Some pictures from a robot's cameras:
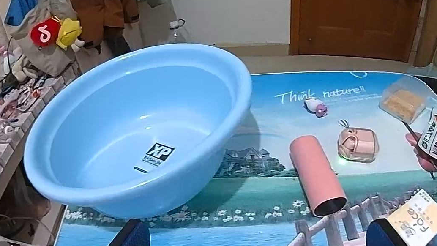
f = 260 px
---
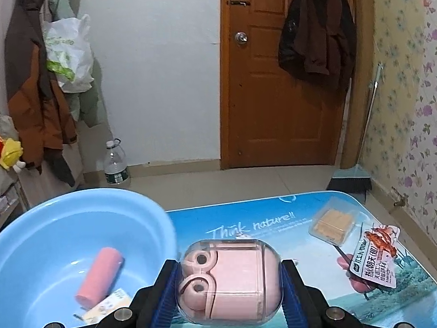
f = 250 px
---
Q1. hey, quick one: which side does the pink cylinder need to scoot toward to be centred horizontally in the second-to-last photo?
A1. Left.

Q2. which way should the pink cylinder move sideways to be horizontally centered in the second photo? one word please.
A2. Right.

